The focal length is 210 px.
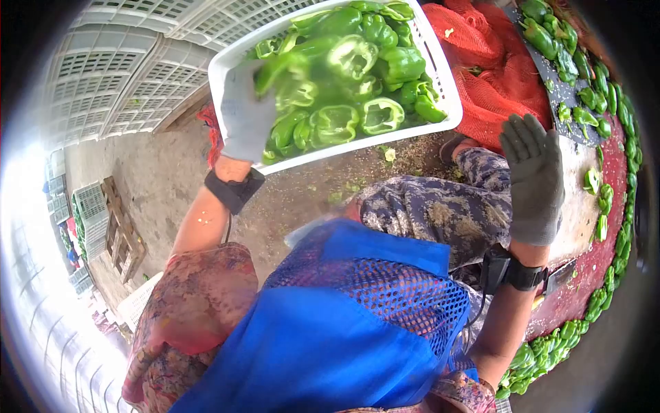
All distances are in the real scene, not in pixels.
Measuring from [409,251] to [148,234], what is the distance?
1468 mm

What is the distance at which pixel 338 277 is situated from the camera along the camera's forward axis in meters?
0.225

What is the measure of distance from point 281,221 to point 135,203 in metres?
1.070

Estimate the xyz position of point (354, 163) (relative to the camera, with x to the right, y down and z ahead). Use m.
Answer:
(0.082, -0.172, 0.662)

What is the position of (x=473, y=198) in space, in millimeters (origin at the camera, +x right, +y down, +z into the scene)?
(221, -30, 269)

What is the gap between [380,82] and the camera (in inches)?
13.79

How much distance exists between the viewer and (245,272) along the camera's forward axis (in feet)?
0.690

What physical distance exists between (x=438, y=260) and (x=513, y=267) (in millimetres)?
105

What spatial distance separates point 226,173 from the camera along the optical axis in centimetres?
26.4

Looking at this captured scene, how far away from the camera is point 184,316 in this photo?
11.4cm

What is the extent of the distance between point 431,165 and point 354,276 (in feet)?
1.820

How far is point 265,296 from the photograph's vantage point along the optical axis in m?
0.173

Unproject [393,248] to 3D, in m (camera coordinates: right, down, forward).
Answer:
(0.076, 0.037, 0.241)

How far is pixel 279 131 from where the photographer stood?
0.421 m

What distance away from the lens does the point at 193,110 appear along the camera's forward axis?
0.599 m

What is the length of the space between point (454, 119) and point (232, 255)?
461mm

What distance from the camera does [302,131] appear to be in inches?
15.89
